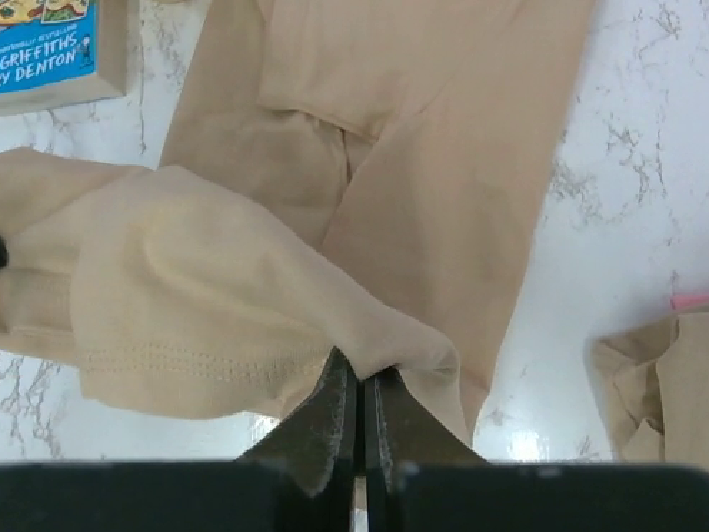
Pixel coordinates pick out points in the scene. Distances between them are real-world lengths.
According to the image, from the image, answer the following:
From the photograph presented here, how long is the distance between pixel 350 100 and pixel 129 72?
166 millimetres

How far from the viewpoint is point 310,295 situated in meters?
0.143

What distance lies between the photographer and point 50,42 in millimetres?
377

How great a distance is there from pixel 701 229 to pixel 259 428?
10.82 inches

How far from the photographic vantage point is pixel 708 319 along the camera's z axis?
253 millimetres

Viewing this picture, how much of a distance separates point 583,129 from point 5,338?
0.313 m

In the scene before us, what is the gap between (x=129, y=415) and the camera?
34.2 centimetres

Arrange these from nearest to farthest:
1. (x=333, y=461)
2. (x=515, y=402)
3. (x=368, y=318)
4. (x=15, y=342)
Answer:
(x=333, y=461)
(x=368, y=318)
(x=15, y=342)
(x=515, y=402)

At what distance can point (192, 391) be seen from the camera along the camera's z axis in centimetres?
16.8

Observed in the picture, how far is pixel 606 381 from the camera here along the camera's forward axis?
274mm

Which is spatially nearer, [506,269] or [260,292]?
[260,292]

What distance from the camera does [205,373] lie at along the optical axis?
0.541 feet

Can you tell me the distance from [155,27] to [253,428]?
0.283 m

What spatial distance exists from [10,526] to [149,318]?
14.2cm

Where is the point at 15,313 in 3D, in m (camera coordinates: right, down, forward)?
(-0.132, 0.019, 0.219)

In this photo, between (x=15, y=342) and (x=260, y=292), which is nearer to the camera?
(x=260, y=292)

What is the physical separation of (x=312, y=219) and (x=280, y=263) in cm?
19.3

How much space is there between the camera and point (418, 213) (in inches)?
12.87

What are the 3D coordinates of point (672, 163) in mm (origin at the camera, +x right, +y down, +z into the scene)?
(182, -59, 314)

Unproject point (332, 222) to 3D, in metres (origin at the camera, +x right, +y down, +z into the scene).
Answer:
(-0.013, -0.026, 0.331)

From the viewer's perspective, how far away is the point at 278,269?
15.0 centimetres

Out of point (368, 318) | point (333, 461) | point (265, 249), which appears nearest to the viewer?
point (333, 461)
